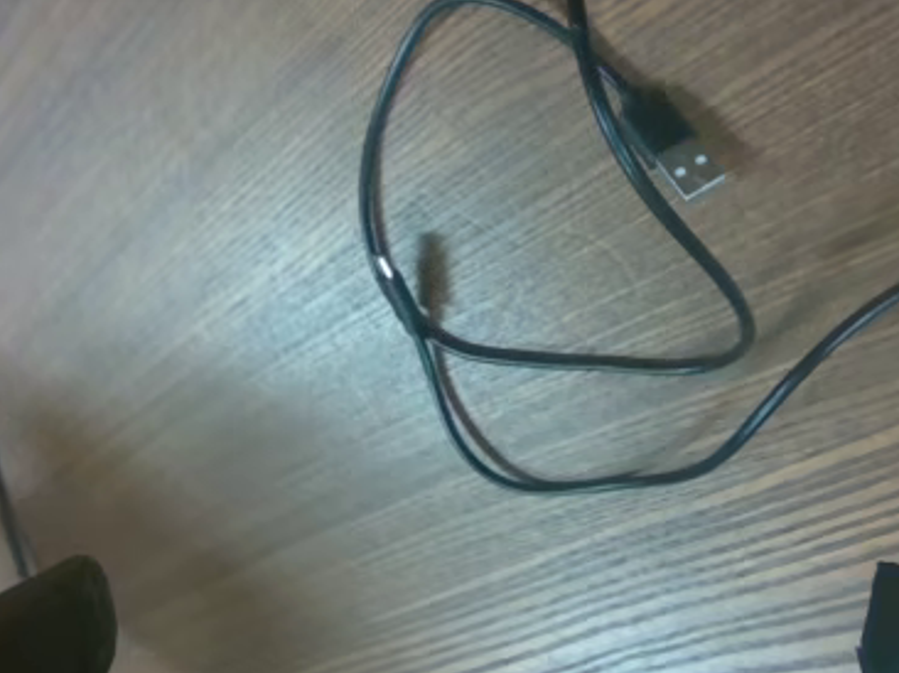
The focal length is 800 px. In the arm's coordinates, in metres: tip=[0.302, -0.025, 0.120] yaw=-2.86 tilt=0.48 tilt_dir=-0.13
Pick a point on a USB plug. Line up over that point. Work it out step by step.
USB plug: at (659, 126)
Going straight down, the gripper lands at: (719, 333)
Error right in the image ≈ -0.016 m
Error up in the image ≈ 0.053 m
Image right, in the arm's axes = (cos(yaw), sin(yaw)) = (cos(-2.86), sin(-2.86)) = (-0.961, -0.278)
Image up, in the arm's axes = (-sin(yaw), cos(yaw)) = (0.278, -0.961)
Move = error right × image right + error up × image up = -0.016 × (-0.961, -0.278) + 0.053 × (0.278, -0.961) = (0.030, -0.046) m
Goal = tip + move = (0.302, -0.025) + (0.030, -0.046) = (0.332, -0.071) m
Length of the move = √(0.030² + (-0.046)²) = 0.055 m
Lined up before moving (within 0.02 m)? 0.055 ≥ 0.02, so no
